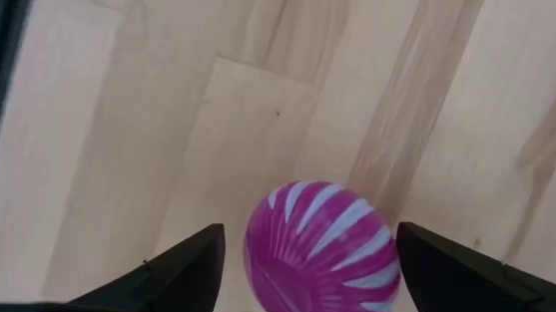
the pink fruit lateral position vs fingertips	2 mm right
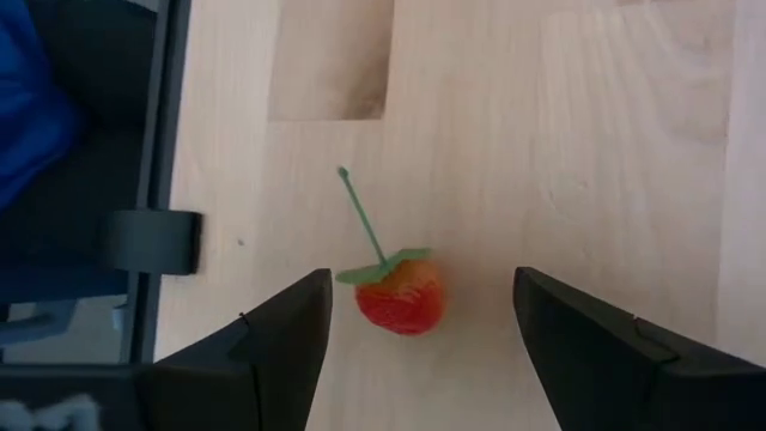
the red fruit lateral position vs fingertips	6 mm left
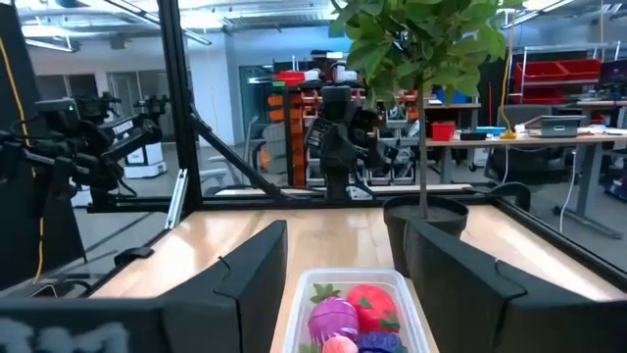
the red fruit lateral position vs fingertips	50 mm right
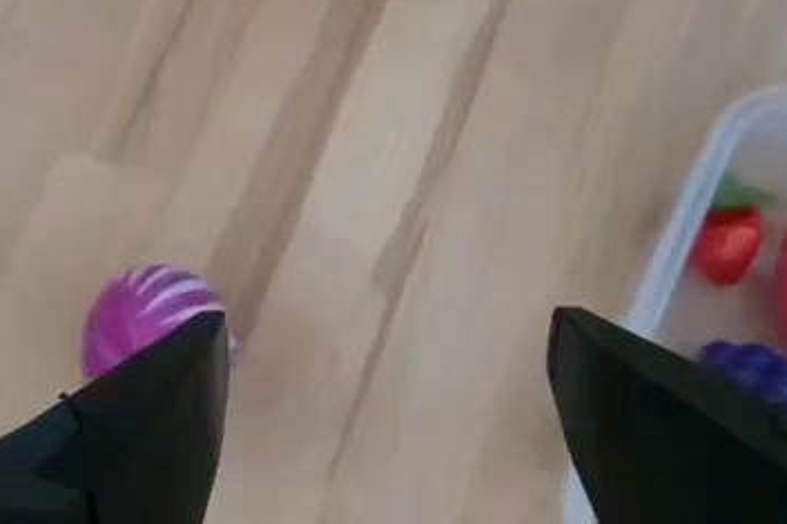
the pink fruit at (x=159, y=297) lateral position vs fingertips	59 mm left
